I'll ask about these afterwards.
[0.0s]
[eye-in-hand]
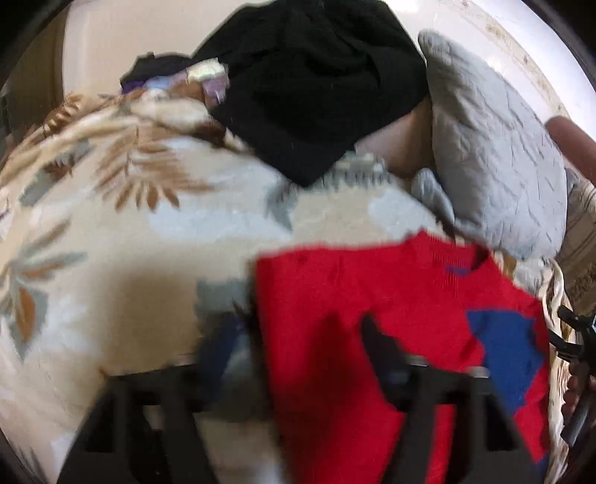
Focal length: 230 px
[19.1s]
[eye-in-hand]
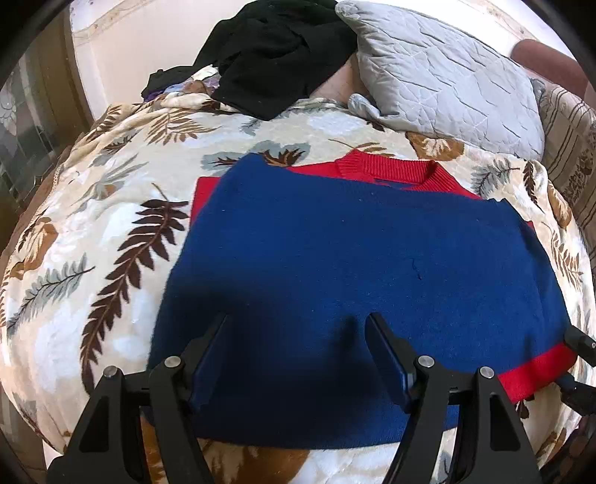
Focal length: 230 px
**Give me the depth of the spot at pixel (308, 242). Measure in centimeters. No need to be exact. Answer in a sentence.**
The camera sees the spot at pixel (308, 242) at a depth of 16 cm.

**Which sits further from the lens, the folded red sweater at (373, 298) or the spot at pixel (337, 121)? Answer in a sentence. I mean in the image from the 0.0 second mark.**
Comparing the spot at pixel (337, 121) with the folded red sweater at (373, 298), the object at greater depth is the spot at pixel (337, 121).

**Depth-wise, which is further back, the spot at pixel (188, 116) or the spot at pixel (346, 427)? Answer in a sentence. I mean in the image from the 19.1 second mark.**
Between the spot at pixel (188, 116) and the spot at pixel (346, 427), the more distant from the lens is the spot at pixel (188, 116).

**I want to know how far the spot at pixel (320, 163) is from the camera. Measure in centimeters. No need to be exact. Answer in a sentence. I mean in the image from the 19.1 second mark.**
In camera coordinates, the spot at pixel (320, 163) has a depth of 25 cm.

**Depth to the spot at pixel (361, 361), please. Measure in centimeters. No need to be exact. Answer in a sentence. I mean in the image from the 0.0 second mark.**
The spot at pixel (361, 361) has a depth from the camera of 12 cm.

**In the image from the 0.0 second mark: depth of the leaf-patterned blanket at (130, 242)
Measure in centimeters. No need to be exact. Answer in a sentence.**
Measured from the camera, the leaf-patterned blanket at (130, 242) is 14 cm away.

